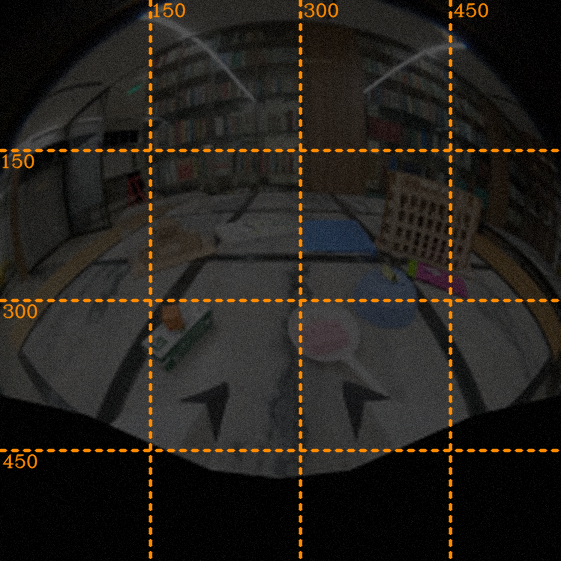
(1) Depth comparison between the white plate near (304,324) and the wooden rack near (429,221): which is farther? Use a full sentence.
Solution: Between the white plate near (304,324) and the wooden rack near (429,221), the more distant from the lens is the wooden rack.
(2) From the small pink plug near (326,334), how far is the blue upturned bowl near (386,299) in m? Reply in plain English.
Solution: Straight-line distance, the small pink plug near (326,334) to the blue upturned bowl near (386,299): 0.136 m.
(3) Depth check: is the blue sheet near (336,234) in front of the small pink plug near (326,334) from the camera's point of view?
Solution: No.
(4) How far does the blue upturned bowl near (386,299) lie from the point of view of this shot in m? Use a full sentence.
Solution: The z-distance from the camera to the blue upturned bowl near (386,299) is 0.360 m.
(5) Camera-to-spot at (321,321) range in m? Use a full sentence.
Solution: The spot at (321,321) appears at a camera distance of 0.342 m.
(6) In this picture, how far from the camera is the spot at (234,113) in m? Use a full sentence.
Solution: The camera's distance to the spot at (234,113) comes out to 1.799 m.
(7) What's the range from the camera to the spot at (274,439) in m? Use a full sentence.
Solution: Relative to the camera, the spot at (274,439) sits at a depth of 0.209 m.
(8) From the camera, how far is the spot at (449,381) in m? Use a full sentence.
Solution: Relative to the camera, the spot at (449,381) sits at a depth of 0.244 m.
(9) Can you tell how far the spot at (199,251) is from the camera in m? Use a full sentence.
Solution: The picture puts the spot at (199,251) at a depth of 0.662 m.
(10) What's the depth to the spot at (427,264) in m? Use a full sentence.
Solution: In camera coordinates, the spot at (427,264) has a depth of 0.587 m.
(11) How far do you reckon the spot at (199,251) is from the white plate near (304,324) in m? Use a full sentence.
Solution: Between the spot at (199,251) and the white plate near (304,324), the distance is 0.464 m.
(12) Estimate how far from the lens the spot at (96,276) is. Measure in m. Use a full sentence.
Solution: The depth of the spot at (96,276) is 0.551 m.
